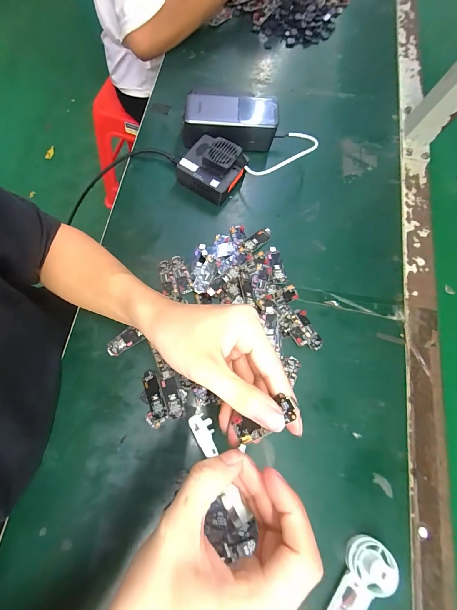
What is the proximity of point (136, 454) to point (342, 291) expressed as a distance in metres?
0.31

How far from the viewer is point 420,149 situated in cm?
47.7

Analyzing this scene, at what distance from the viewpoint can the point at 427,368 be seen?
394 mm

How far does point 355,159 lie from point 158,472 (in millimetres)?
492

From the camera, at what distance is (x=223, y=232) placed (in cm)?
40.0

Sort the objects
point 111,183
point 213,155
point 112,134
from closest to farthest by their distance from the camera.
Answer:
point 213,155 → point 112,134 → point 111,183

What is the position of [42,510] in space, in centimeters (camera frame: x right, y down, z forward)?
(-19.4, 21.0, 29.4)

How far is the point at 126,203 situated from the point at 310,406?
35.2 centimetres

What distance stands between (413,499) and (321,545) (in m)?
0.11

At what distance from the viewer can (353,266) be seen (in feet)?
1.38

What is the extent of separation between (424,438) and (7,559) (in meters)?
0.44

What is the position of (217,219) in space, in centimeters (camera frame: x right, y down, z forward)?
(-1.9, -12.3, 40.7)

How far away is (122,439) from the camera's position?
0.32 metres

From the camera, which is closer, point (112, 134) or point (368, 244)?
point (368, 244)

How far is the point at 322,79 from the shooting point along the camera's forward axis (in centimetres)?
49.8

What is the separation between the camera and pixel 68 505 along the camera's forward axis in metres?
0.30

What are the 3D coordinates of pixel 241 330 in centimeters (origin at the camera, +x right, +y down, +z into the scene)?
(0.6, 1.7, 22.4)

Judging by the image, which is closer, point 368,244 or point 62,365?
point 62,365

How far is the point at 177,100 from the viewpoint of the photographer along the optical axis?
1.457 ft

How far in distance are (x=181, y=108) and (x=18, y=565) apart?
1.982 ft

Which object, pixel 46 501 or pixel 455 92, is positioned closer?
pixel 46 501

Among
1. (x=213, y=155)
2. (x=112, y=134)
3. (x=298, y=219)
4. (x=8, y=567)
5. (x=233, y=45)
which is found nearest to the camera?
(x=8, y=567)

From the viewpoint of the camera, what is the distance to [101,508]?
0.30 meters
